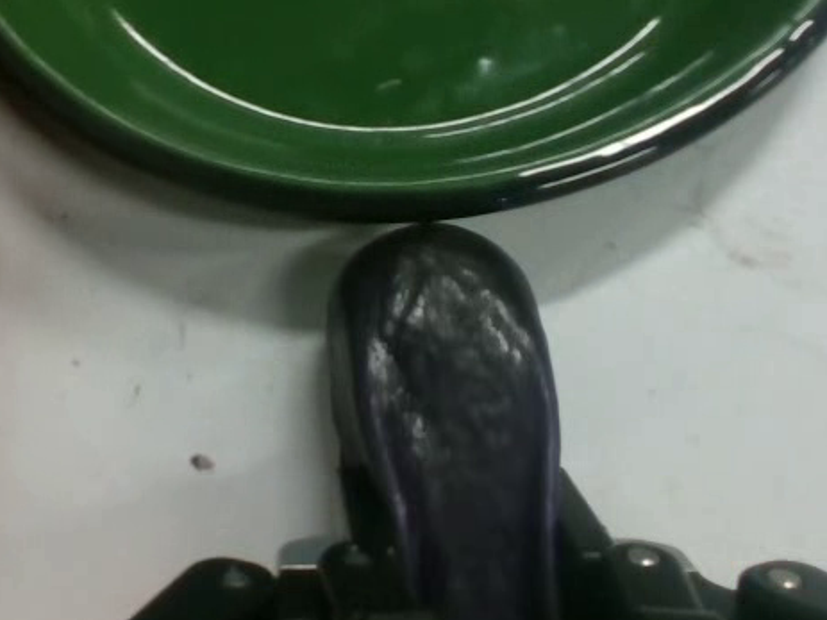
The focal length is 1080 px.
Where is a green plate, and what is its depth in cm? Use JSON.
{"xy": [342, 59], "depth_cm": 24.2}
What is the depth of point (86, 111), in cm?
21.7
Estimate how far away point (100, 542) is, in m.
0.223
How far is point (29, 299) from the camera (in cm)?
24.2
